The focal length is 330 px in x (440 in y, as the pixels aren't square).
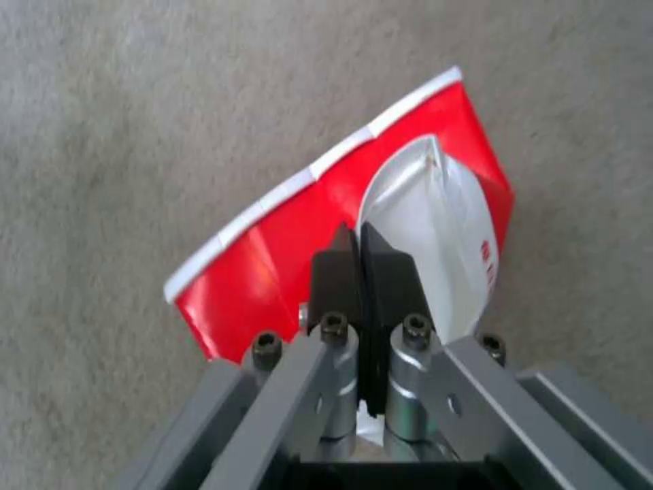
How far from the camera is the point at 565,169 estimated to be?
165 millimetres

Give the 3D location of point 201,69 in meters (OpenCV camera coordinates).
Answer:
(-0.079, -0.083, 0.209)

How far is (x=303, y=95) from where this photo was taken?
0.638ft

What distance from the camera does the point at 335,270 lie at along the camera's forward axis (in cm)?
11.7

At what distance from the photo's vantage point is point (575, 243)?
160 millimetres

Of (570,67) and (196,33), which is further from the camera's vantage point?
(196,33)

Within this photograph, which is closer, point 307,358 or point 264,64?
point 307,358

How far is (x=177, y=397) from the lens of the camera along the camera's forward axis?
0.625 ft

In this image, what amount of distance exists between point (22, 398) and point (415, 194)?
0.856 feet

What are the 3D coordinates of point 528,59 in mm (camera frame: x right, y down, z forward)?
(105, -72, 173)

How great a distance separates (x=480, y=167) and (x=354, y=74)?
0.080 m

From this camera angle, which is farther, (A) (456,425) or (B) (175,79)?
(B) (175,79)

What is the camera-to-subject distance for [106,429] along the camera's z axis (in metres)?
0.199

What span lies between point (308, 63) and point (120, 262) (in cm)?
15.0

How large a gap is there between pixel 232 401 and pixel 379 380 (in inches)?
1.76

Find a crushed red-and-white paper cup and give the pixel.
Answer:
(354, 224)

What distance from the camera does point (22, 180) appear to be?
9.21 inches

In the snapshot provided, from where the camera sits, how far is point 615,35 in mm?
166
